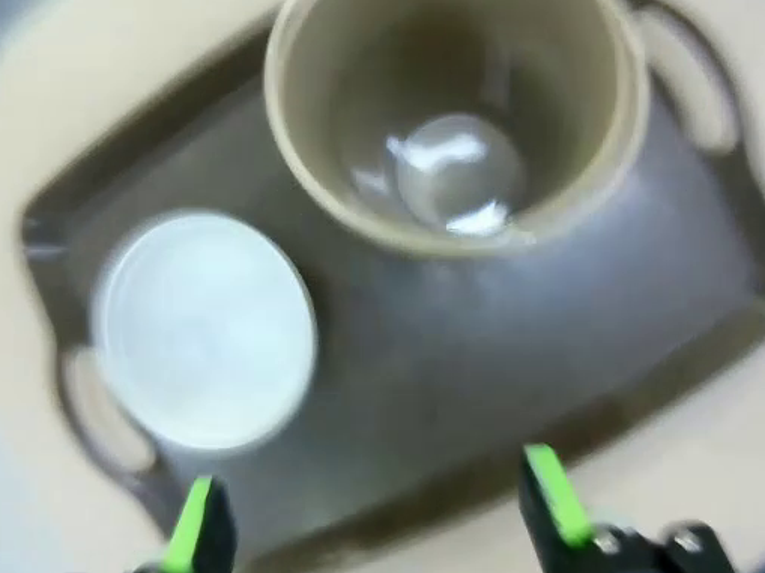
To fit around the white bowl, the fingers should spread 13.0 cm.
